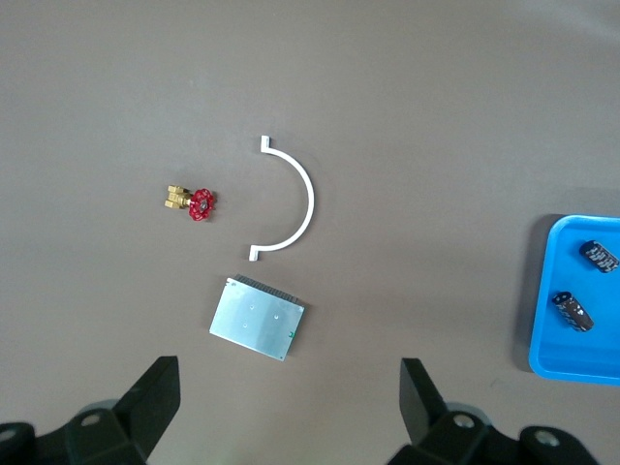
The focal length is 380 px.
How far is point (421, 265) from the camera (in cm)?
60.9
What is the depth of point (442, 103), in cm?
57.6
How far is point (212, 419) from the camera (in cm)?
66.3
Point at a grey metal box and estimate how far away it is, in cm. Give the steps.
Pixel: (258, 318)
Edges: (219, 301), (295, 332)
Size in the image = sqrt((295 - 219)^2 + (332 - 301)^2) = 82 px
True size ≈ 13.1 cm
Depth = focal length * true size / size in the image = 380 * 13.1 / 82 = 60.7 cm
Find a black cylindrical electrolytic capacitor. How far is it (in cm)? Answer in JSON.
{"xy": [574, 312], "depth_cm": 57.3}
